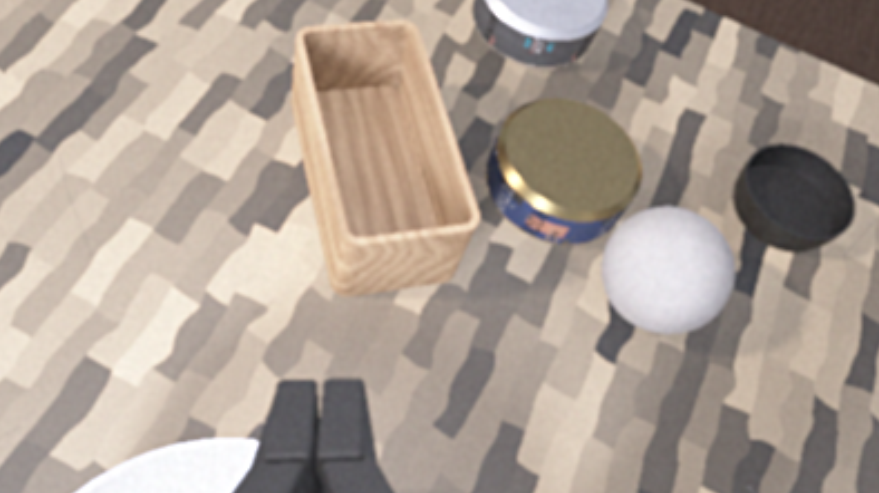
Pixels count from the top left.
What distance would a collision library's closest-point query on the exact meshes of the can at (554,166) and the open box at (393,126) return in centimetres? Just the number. 3.2
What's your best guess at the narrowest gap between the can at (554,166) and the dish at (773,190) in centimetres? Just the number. 6.7
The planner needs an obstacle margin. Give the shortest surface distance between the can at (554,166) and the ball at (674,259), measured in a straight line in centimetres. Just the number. 0.7
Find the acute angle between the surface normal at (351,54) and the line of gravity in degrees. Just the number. 90
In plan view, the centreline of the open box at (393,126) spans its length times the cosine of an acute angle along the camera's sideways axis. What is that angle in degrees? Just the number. 75
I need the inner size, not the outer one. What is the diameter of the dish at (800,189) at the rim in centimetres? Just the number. 6.5
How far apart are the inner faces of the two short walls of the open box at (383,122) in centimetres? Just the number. 13.3
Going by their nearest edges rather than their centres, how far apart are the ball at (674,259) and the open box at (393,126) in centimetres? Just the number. 7.3
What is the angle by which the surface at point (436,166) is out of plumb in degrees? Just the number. 0
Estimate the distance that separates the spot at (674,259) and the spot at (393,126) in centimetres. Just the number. 18.2
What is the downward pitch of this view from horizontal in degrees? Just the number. 59
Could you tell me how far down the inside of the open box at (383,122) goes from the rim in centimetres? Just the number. 5.4
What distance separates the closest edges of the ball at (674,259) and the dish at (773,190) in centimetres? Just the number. 5.4
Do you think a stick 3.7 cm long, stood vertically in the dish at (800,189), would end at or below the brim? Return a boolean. false
